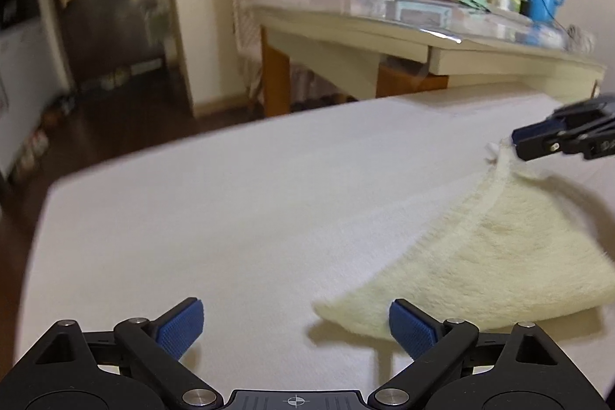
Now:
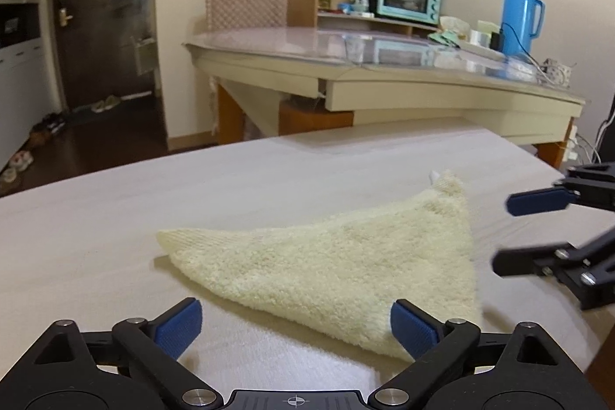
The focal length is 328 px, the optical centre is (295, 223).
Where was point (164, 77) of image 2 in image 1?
[186, 44]
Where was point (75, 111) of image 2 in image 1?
[85, 89]
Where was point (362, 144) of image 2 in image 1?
[468, 106]
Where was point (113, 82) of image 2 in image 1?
[122, 55]
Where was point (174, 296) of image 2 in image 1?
[420, 238]
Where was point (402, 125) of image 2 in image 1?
[484, 89]
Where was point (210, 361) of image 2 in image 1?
[480, 284]
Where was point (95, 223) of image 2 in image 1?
[279, 180]
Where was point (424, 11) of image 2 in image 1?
out of view
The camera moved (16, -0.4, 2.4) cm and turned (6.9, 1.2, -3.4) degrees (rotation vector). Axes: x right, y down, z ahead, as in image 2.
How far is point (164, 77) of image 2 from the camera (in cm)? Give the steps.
In image 1: (186, 44)
Lens distortion: too large to triangulate
Depth by eye ≈ 161.8 cm
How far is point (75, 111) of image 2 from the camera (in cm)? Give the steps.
In image 1: (85, 89)
Lens distortion: too large to triangulate
Depth by eye ≈ 262.0 cm
